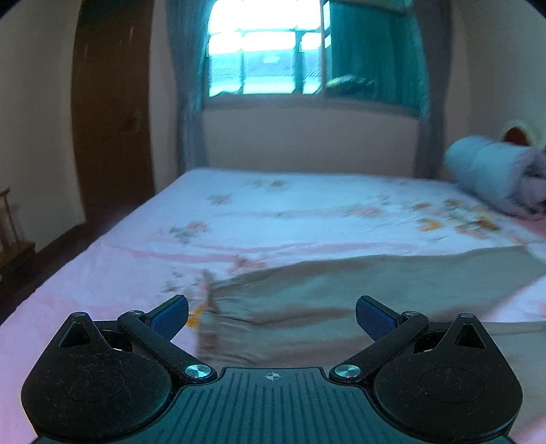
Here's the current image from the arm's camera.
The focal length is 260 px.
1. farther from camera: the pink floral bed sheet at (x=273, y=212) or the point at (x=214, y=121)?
point at (x=214, y=121)
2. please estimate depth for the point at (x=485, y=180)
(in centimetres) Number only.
83.8
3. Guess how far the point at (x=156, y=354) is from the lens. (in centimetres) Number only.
6.7
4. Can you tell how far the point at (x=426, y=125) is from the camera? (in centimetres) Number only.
145.2
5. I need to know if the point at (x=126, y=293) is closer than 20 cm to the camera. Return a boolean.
false
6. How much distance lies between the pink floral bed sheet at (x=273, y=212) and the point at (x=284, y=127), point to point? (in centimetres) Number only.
100.0
